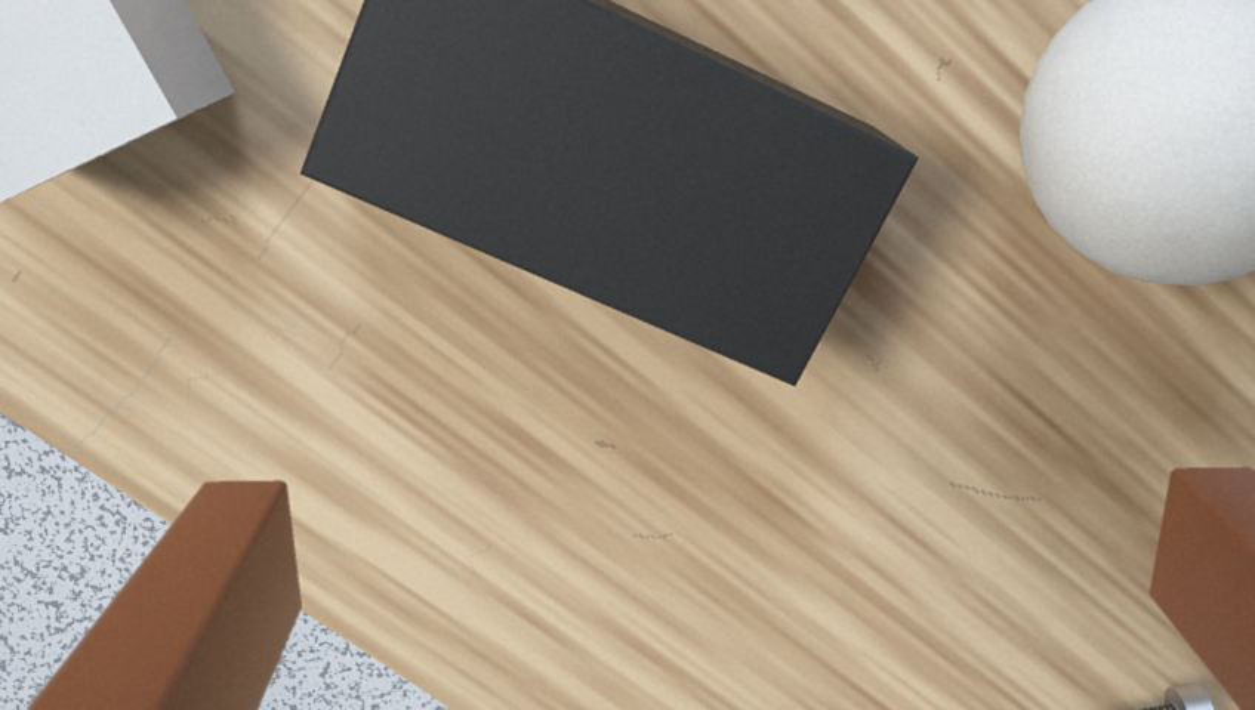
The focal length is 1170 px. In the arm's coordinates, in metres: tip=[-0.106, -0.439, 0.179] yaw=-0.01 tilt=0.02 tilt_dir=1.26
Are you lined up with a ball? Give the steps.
Ball: pixel (1149, 138)
Spot straight below the gripper: (659, 226)
Offset right in the image ≈ 0.078 m
Offset up in the image ≈ 0.018 m
Image right, in the arm's axes = (cos(yaw), sin(yaw)) = (cos(-0.01), sin(-0.01)) = (1.000, -0.010)
Image up, in the arm's axes = (-sin(yaw), cos(yaw)) = (0.010, 1.000)
Move = offset right × image right + offset up × image up = 0.078 × (1.000, -0.010) + 0.018 × (0.010, 1.000) = (0.078, 0.017) m
Goal = tip + move = (-0.106, -0.439) + (0.078, 0.017) = (-0.028, -0.422) m
Distance to move = √(0.078² + 0.017²) = 0.080 m
Lined up (within 0.02 m)? 0.080 ≥ 0.02, so no
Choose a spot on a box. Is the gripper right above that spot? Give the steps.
Box: pixel (613, 164)
Spot straight below the gripper: (659, 226)
Offset right in the image ≈ -0.007 m
Offset up in the image ≈ 0.011 m
Image right, in the arm's axes = (cos(yaw), sin(yaw)) = (cos(-0.01), sin(-0.01)) = (1.000, -0.010)
Image up, in the arm's axes = (-sin(yaw), cos(yaw)) = (0.010, 1.000)
Move = offset right × image right + offset up × image up = -0.007 × (1.000, -0.010) + 0.011 × (0.010, 1.000) = (-0.007, 0.011) m
Goal = tip + move = (-0.106, -0.439) + (-0.007, 0.011) = (-0.113, -0.428) m
Distance to move = √((-0.007)² + 0.011²) = 0.013 m
Lined up (within 0.02 m)? 0.013 < 0.02, so yes
